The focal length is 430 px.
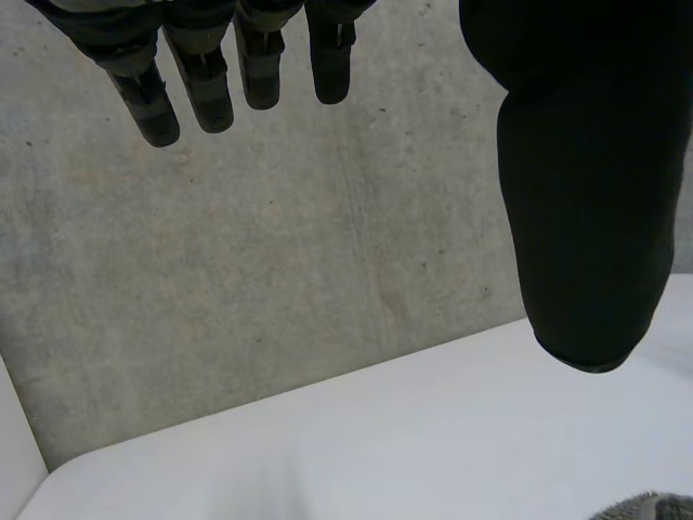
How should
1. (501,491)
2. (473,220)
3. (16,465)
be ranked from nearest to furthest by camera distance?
(501,491), (16,465), (473,220)

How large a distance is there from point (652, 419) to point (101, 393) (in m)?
0.766

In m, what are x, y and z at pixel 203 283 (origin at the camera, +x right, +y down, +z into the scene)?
(-0.229, 0.031, 0.674)

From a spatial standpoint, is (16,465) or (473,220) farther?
(473,220)

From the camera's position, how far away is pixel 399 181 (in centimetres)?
72.2

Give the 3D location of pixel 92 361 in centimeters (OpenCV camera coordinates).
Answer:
(-39.5, 15.1, 65.3)

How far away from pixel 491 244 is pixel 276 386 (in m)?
0.459

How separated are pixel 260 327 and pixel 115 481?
11.41 inches

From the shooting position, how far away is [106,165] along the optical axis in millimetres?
617

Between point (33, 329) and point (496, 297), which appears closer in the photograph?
point (33, 329)

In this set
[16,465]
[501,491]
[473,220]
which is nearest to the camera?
[501,491]

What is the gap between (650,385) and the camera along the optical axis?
556 millimetres

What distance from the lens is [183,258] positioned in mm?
661

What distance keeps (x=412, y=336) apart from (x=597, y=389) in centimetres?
30.2

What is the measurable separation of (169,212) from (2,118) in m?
0.246

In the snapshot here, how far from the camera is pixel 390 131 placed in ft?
2.316

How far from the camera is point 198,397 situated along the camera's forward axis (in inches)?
27.49

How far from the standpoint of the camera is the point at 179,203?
648mm

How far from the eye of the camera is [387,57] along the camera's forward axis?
26.99 inches

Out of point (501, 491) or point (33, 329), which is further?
point (33, 329)

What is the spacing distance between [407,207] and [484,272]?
0.641ft

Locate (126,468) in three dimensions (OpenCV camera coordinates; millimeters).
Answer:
(-317, 294, 604)

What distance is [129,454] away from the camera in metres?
0.636
